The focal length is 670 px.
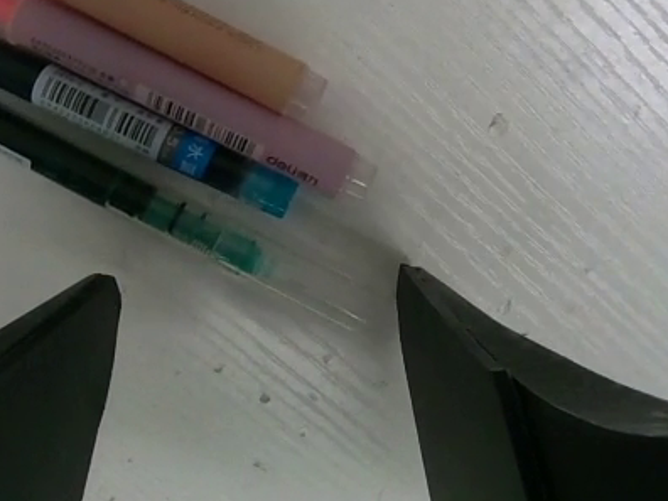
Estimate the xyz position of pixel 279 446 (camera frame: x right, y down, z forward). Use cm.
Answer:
(-1.4, 4.9, 17.2)

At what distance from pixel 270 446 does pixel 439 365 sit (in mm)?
73

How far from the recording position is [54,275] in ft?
0.520

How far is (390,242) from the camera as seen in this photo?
0.495 ft

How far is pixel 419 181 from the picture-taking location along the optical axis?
14.6 cm

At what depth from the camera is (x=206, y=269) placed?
0.510 feet

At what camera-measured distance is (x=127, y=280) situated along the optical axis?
158 millimetres

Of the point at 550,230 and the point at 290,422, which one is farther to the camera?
the point at 290,422

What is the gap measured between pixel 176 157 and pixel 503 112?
0.226 ft

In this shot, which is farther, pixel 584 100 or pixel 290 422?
pixel 290 422

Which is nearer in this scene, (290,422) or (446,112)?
(446,112)

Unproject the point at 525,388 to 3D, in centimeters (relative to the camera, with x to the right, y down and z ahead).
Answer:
(2.3, 1.7, 8.5)

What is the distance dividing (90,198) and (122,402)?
0.186 ft

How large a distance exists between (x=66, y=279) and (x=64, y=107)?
4.5 cm

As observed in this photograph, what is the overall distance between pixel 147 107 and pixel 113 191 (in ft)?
0.069

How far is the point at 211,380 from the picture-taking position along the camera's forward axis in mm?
166

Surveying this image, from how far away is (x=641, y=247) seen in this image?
0.149m

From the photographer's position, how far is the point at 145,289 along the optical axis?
0.158 m

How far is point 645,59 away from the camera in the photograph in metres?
0.135

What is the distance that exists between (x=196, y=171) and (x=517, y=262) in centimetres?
7.3

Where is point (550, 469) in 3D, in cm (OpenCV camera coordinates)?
(2.1, 2.2, 7.0)
